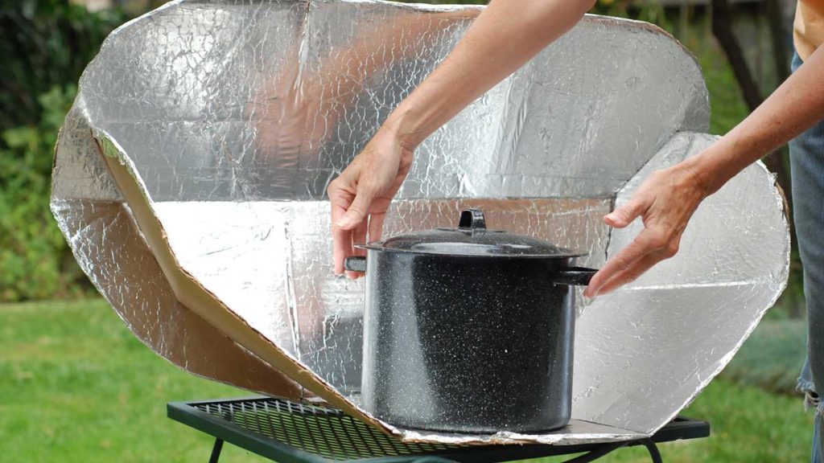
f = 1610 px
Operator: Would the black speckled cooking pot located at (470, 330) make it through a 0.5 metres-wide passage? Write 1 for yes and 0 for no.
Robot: 1
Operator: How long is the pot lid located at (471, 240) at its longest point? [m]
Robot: About 0.26 metres.
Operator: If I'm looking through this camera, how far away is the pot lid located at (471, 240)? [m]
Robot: About 1.86 metres.
